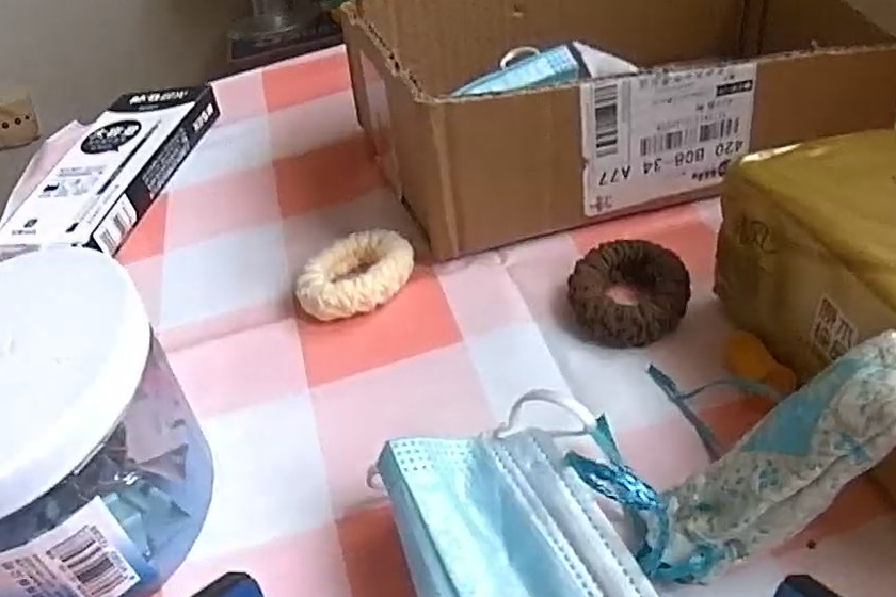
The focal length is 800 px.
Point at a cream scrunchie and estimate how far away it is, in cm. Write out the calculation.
Pixel: (356, 275)
Endpoints: (297, 306), (410, 245)
Size in the image = sqrt((410 - 297)**2 + (306 - 245)**2) = 128 px
Real size ~ 4.7 cm
Depth = focal length * real size / size in the image = 800 * 4.7 / 128 = 29.4 cm
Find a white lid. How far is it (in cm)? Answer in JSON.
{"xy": [27, 446], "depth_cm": 15.8}
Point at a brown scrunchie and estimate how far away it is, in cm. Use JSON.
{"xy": [627, 293], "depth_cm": 28.1}
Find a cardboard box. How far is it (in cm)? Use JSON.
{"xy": [507, 177], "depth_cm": 27.7}
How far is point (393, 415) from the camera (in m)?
0.25
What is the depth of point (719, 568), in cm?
19.3
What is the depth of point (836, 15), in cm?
33.4
